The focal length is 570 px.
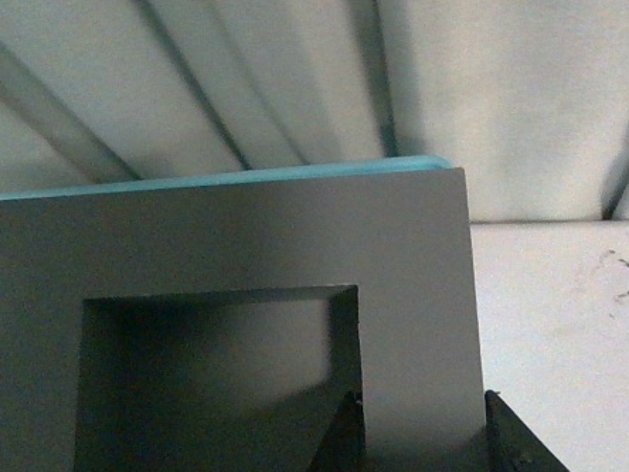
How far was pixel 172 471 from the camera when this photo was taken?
0.104 meters

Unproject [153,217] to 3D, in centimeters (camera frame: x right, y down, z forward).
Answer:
(-2.7, -0.3, 9.9)

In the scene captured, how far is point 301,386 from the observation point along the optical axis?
0.105m

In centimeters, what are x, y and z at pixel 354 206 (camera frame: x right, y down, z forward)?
(0.7, -0.5, 9.6)

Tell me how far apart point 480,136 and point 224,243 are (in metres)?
0.205

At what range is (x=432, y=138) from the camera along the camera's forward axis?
268mm

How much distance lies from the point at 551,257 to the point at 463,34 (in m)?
0.179

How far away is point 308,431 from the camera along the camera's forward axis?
102mm

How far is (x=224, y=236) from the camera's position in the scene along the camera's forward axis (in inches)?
3.81

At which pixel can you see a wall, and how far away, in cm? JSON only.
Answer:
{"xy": [417, 285], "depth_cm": 9.1}

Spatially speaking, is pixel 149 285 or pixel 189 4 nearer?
pixel 149 285

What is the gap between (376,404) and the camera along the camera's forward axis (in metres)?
0.086

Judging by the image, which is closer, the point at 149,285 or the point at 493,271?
the point at 149,285

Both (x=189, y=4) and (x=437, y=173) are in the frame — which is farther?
(x=189, y=4)

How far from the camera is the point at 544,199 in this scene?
0.327m

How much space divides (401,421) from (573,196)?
28.1 cm

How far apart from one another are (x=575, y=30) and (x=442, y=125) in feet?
0.220

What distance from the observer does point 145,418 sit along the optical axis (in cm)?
10.7
